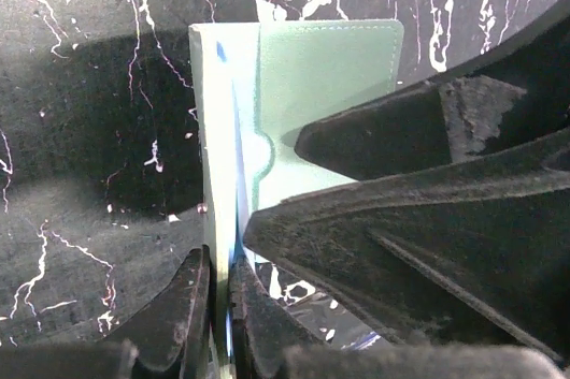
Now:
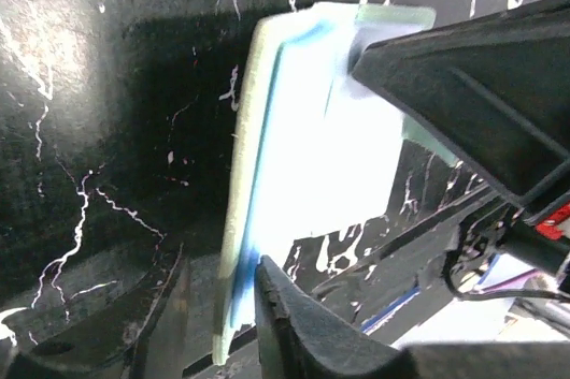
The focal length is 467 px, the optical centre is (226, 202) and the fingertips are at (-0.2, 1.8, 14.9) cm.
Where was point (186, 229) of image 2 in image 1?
[131, 261]
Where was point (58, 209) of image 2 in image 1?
[24, 247]
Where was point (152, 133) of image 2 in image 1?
[91, 192]
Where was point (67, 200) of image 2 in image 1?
[30, 240]
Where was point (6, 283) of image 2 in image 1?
out of view
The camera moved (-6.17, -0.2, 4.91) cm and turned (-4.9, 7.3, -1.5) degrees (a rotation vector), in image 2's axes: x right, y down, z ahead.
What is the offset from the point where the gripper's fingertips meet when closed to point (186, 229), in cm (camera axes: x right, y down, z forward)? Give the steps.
In image 1: (131, 261)
Lens distortion: small
Corrected for the turn = (131, 261) rotated by (4.9, -7.3, 1.5) degrees = (67, 219)
Shift in x = 67 − 186 = -119 px
Pixels from centre = 67 − 226 = -159 px
Depth = (focal length × move right − pixels from centre × move ahead) / shift = (467 × (-6.17) − (-159) × 4.91) / (-119) = (-2881.39 − (-780.69)) / (-119) = -2100.7 / (-119) = 17.7 cm
Right of the camera = (x − centre x) × depth / focal length = (186 − 226) × 17.7 / 467 = -1.5 cm
Down from the camera = (y − centre y) × depth / focal length = (229 − 202) × 17.7 / 467 = 1.0 cm
Offset = (right, down, depth) − fingertips = (-1.5, 1.0, 17.7) − (-0.2, 1.8, 14.9) = (-1.3, -0.8, 2.8) cm
Would closing now pinch that exact spot? no
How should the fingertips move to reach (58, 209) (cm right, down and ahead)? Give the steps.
In image 1: (24, 247)
Lens distortion: small
Corrected for the turn = (24, 247) rotated by (4.9, -7.3, 1.5) degrees = (-51, 202)
Shift in x = -51 − 58 = -109 px
Pixels from centre = -51 − 226 = -277 px
Depth = (focal length × move right − pixels from centre × move ahead) / shift = (467 × (-6.17) − (-277) × 4.91) / (-109) = (-2881.39 − (-1360.07)) / (-109) = -1521.32 / (-109) = 14.0 cm
Right of the camera = (x − centre x) × depth / focal length = (58 − 226) × 14.0 / 467 = -5.0 cm
Down from the camera = (y − centre y) × depth / focal length = (209 − 202) × 14.0 / 467 = 0.2 cm
Offset = (right, down, depth) − fingertips = (-5.0, 0.2, 14.0) − (-0.2, 1.8, 14.9) = (-4.8, -1.6, -0.9) cm
Would closing now pinch that exact spot? maybe
